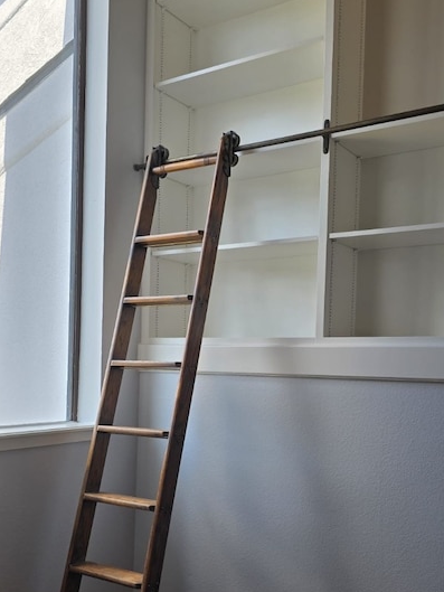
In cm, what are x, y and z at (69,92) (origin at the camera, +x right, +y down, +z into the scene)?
(-60, -79, 264)

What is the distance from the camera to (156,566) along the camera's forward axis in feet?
6.23

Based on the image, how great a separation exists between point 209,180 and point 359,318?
939mm

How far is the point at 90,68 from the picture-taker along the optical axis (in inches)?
105

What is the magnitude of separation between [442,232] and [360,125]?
435mm

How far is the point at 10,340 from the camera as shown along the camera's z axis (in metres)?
2.33

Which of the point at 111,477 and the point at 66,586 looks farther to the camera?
the point at 111,477

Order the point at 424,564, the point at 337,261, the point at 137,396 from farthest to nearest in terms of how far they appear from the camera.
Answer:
the point at 137,396 → the point at 337,261 → the point at 424,564

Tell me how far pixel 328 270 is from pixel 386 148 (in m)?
0.51

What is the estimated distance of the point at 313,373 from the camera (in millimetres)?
2158

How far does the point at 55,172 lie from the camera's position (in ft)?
8.38

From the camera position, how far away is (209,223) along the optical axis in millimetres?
2230

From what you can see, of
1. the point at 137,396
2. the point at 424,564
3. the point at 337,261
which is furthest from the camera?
the point at 137,396

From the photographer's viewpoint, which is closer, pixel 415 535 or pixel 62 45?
pixel 415 535

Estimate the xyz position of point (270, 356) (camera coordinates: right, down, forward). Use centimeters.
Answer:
(17, 22, 227)

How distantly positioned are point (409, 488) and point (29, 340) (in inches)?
57.4

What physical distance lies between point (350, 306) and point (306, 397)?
39 cm

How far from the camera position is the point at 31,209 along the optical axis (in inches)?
96.4

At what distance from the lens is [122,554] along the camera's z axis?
99.8 inches

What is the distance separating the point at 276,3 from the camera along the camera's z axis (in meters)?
2.71

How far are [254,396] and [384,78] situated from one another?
1.27 m

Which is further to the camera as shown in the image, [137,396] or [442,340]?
[137,396]

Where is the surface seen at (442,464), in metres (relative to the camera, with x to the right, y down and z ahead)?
(0.68, 0.52, 1.90)
